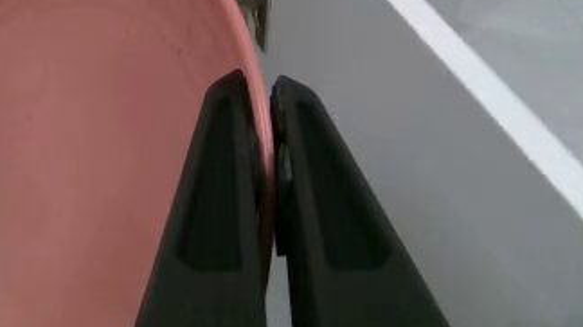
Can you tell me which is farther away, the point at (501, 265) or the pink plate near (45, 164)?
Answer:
The point at (501, 265).
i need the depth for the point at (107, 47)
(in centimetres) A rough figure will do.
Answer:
Depth: 15 centimetres.
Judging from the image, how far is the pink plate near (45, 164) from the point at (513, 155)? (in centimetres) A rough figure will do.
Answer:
Estimated: 17 centimetres.
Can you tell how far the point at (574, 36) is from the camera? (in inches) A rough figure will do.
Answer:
53 inches or so.
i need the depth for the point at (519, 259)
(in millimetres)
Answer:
Approximately 259 millimetres.
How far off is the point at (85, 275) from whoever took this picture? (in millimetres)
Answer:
I'd estimate 153 millimetres.
